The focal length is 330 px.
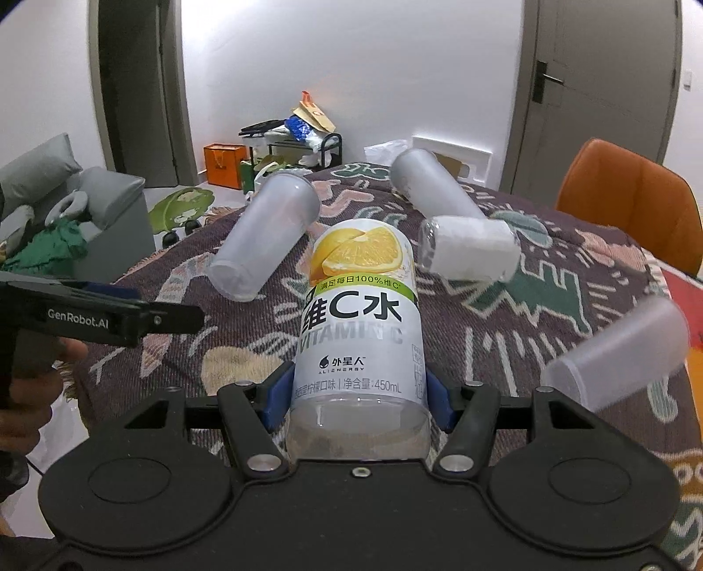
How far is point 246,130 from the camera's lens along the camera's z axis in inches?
75.16

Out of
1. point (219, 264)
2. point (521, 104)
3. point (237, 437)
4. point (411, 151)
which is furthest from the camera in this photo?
point (521, 104)

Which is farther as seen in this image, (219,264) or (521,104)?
(521,104)

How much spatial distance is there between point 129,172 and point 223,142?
1204 millimetres

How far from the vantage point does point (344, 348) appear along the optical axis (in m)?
0.12

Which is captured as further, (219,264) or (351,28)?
(351,28)

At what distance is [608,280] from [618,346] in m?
0.23

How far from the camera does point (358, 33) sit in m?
1.45

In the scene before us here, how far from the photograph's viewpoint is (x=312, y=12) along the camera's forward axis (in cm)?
145.4

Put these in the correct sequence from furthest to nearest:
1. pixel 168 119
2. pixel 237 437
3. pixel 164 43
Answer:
pixel 168 119, pixel 164 43, pixel 237 437

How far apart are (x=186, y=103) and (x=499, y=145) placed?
7.817ft

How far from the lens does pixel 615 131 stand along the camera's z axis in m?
1.13

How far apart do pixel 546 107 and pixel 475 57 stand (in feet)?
1.47

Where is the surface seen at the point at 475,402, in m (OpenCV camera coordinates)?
(0.032, 0.030, 0.083)

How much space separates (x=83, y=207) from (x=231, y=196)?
1.23m

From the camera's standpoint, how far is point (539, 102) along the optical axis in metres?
1.27

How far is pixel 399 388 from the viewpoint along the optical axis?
0.348 feet

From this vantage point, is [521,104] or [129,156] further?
[129,156]

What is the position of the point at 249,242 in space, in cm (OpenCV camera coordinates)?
(-10.9, -4.9, 30.8)

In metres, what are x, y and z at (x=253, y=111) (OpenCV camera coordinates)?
(-0.786, -1.334, 2.071)

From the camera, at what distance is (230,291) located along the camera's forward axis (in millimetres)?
308

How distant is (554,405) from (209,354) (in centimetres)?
26.6

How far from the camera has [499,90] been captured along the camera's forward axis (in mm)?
1341
